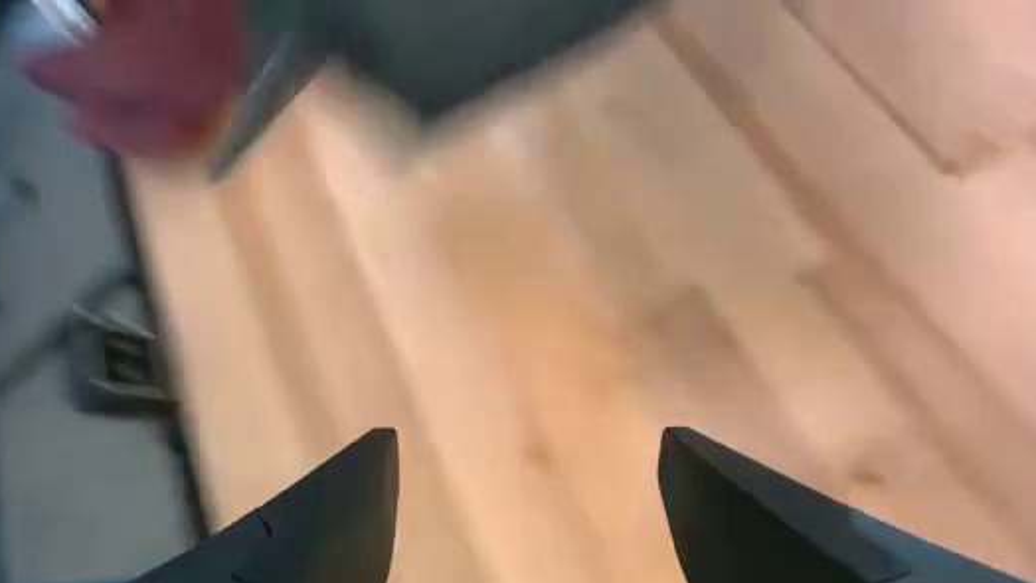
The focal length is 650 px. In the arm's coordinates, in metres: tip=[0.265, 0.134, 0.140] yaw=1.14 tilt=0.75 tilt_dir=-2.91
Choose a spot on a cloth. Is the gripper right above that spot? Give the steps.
Cloth: pixel (149, 80)
Where the gripper would land: (716, 481)
Offset right in the image ≈ -0.310 m
Offset up in the image ≈ 0.247 m
Image right, in the arm's axes = (cos(yaw), sin(yaw)) = (cos(1.14), sin(1.14)) = (0.418, 0.909)
Image up, in the arm's axes = (-sin(yaw), cos(yaw)) = (-0.909, 0.418)
Move = offset right · image right + offset up · image up = -0.310 · (0.418, 0.909) + 0.247 · (-0.909, 0.418) = (-0.354, -0.179) m
Target = tip + move = (0.265, 0.134) + (-0.354, -0.179) = (-0.089, -0.045) m
Length of the move = √((-0.354)² + (-0.179)²) = 0.397 m
Lined up (within 0.02 m)? 0.397 ≥ 0.02, so no
